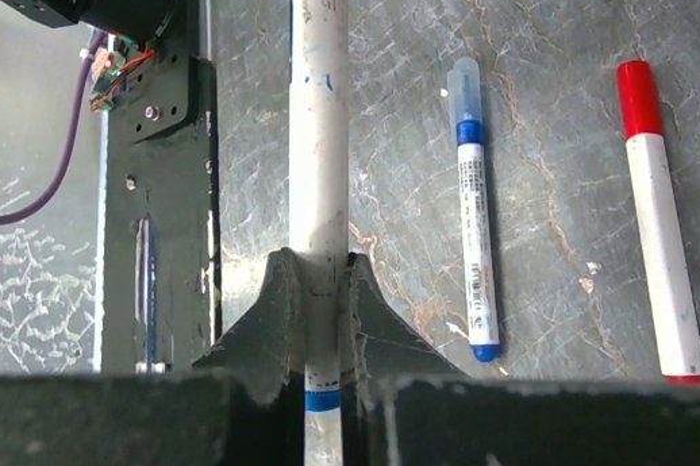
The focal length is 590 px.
If the end effector travels 2 inches straight along where it's pointed, does it stop short of the blue cap near (485, 351)? (yes/no)
no

How far is the blue cap near (485, 351) displaced sideways from the gripper fingers? Report lengths in inches.
2.5 to the right

Estimate the left/right move needed to align the gripper with the pen near (465, 74). Report lengths in inches.
2.5 to the right

tcp to the pen near (465, 74) along the approach axis, how far
Report lengths in inches. Just the number.
5.3

